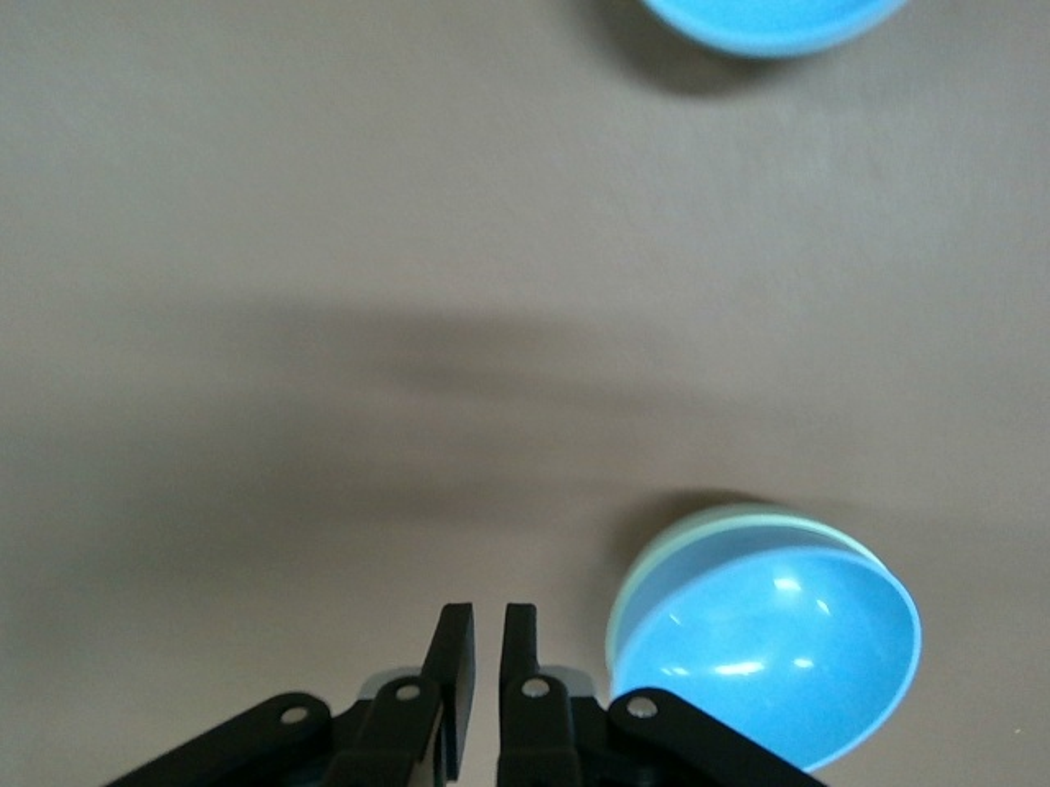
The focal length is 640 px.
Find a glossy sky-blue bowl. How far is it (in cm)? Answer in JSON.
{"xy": [757, 614], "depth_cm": 31.9}
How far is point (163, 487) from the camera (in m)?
0.347
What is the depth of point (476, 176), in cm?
29.4
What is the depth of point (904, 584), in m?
0.326
